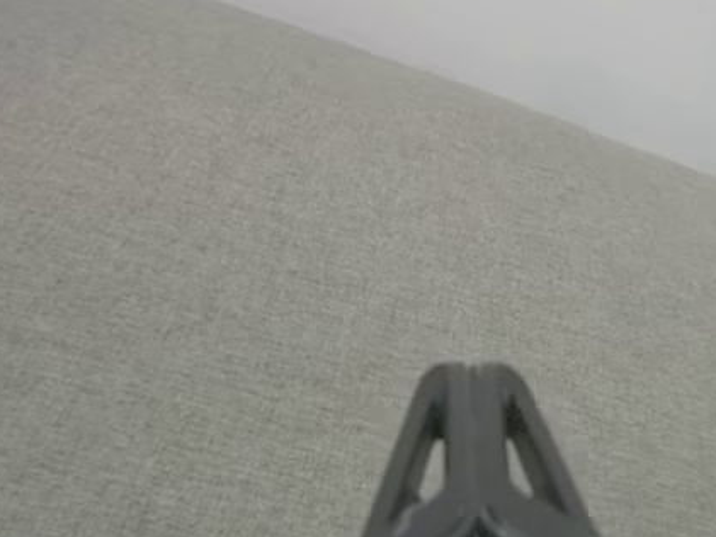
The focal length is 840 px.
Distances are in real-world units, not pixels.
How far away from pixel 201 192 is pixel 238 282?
0.165 feet

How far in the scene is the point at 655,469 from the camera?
254 mm

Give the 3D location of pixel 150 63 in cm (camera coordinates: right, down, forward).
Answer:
(-9.2, -9.2, 39.0)

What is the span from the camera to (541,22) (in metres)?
0.620

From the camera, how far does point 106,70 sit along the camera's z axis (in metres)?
0.375

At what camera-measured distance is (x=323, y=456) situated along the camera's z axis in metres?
0.233

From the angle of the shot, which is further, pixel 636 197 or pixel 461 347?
pixel 636 197

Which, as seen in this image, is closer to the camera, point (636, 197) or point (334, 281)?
point (334, 281)

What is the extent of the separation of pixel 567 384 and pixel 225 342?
111mm

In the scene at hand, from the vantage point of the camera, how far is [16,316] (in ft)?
0.818

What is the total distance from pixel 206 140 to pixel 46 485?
168 millimetres

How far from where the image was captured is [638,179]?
0.420 metres

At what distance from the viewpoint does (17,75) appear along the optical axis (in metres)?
0.356

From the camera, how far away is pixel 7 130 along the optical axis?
0.321 metres

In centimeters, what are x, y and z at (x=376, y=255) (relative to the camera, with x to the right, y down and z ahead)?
(0.7, -0.4, 30.7)

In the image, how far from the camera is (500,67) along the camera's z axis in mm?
642

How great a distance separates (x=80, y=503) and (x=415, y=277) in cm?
13.7

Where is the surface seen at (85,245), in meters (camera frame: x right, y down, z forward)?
(-0.085, -0.007, 0.279)

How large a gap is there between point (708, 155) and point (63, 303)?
553 mm

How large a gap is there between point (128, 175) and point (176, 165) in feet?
0.063
